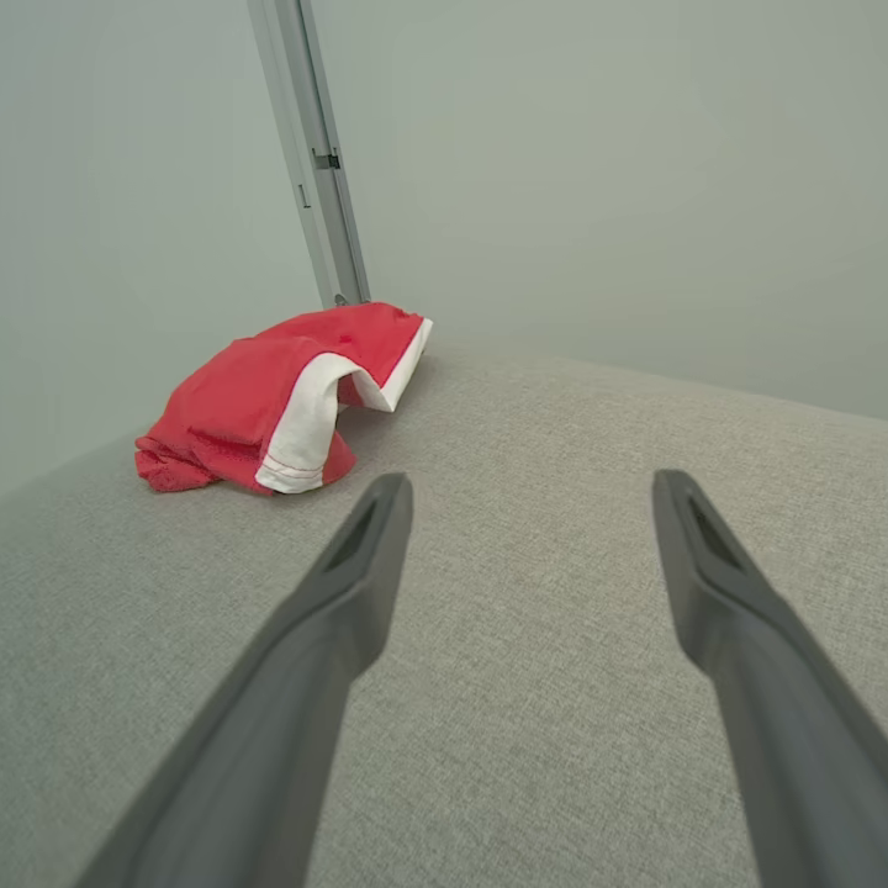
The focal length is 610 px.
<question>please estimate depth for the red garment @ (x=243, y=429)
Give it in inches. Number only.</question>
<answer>14.8</answer>
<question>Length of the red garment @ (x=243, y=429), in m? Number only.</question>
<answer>0.203</answer>
